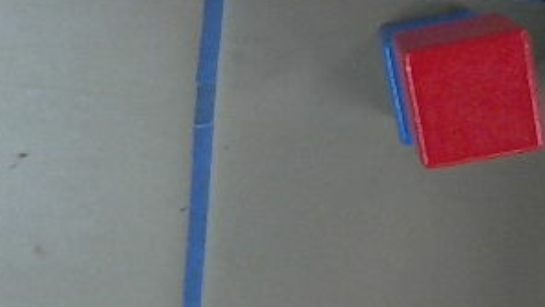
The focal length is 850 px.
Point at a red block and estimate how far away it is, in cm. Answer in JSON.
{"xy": [467, 70], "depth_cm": 33.0}
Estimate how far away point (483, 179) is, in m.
0.438
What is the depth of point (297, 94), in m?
0.432
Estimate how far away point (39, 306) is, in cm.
45.8
